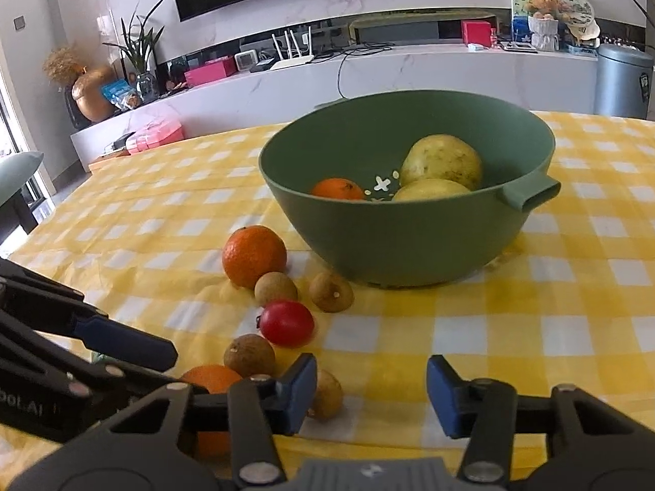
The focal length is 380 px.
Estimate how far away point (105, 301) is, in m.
0.273
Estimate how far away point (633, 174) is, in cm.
32.1
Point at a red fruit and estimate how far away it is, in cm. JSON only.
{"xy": [286, 323], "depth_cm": 20.8}
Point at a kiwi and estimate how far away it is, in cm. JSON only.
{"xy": [250, 355], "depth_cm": 19.1}
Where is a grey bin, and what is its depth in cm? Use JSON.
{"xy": [623, 68], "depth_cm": 107.5}
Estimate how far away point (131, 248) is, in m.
0.331
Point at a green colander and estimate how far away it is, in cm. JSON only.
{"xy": [377, 240], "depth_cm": 19.3}
